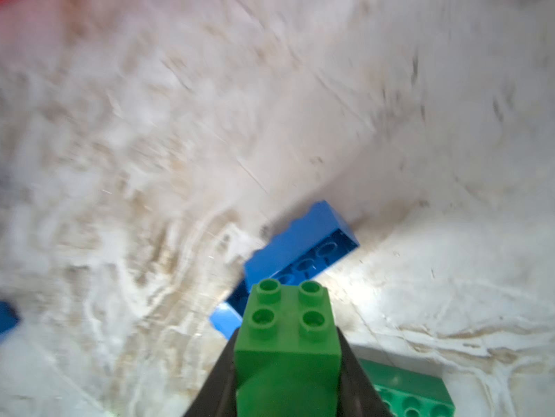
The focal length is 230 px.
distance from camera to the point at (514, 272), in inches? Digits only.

5.1

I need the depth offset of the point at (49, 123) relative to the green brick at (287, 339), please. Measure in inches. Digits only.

5.0

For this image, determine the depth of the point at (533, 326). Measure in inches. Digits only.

5.2

